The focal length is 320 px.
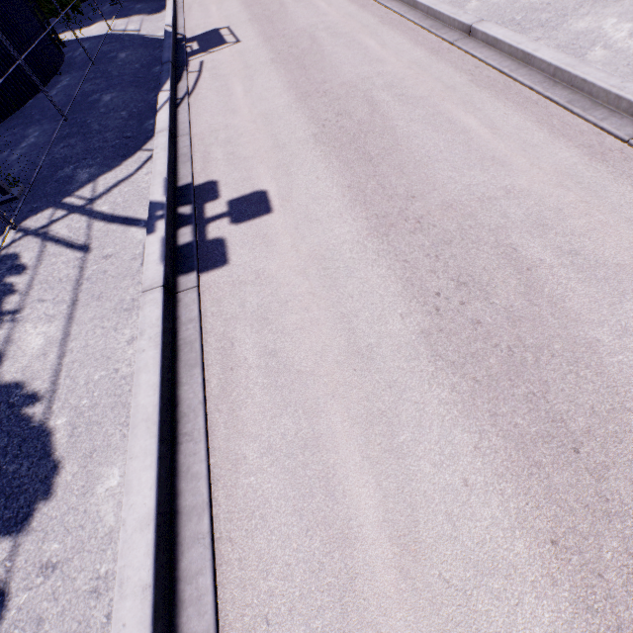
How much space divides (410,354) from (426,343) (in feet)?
0.72

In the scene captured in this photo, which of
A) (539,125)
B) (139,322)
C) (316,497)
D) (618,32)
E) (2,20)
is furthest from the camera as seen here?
(2,20)

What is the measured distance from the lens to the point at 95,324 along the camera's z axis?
195 inches

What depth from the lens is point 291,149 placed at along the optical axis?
6309 millimetres

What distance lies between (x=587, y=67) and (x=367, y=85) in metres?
4.03

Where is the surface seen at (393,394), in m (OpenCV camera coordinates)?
(0.79, 0.80, 3.27)

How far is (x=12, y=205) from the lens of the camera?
7125 mm

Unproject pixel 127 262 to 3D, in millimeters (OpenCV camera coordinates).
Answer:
(-3397, -967, 5676)

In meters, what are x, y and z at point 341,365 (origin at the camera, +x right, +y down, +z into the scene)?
(0.28, 0.55, 3.55)

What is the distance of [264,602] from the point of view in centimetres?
255

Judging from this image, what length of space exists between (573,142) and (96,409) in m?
7.81

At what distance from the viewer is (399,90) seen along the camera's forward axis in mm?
6773

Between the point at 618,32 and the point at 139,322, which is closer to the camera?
the point at 139,322

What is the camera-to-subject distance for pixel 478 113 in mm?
5734

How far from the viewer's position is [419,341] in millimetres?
3527

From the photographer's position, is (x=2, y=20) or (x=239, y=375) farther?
(x=2, y=20)

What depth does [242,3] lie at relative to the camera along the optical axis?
1379 centimetres

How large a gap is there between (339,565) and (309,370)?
177 cm

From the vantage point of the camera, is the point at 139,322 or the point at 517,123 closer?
the point at 139,322

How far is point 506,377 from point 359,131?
532 cm

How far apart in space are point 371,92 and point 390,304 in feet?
18.7

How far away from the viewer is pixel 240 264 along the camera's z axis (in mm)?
4777

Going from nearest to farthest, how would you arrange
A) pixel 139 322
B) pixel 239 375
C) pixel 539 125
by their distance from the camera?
pixel 239 375 → pixel 139 322 → pixel 539 125
